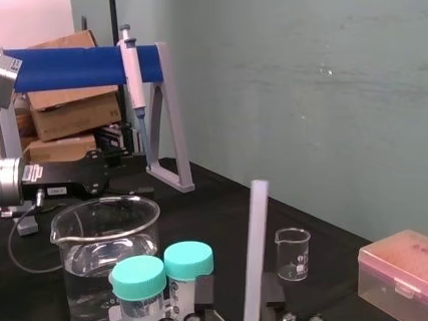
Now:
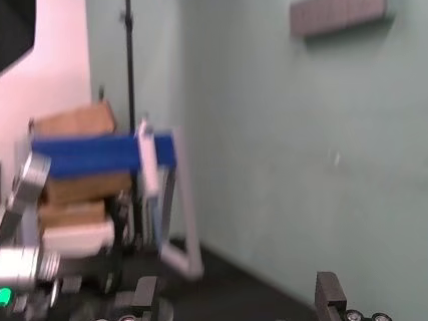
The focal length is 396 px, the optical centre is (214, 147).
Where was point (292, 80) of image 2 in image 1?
out of view
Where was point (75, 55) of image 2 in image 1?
out of view
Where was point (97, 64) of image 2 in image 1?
out of view
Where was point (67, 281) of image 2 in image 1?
[52, 189]
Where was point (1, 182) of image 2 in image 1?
out of view
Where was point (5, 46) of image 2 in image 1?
out of view
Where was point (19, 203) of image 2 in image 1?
out of view
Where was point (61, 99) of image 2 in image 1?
[43, 32]
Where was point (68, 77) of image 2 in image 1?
[48, 8]
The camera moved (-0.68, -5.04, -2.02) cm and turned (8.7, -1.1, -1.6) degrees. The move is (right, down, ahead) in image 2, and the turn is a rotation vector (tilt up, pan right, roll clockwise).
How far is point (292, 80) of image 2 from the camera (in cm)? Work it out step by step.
Same point in image 1: out of view, so can't triangulate
Depth by eye ~ 101.8 cm
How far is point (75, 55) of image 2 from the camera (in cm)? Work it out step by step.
Same point in image 1: out of view, so can't triangulate
Depth by eye ~ 260.1 cm
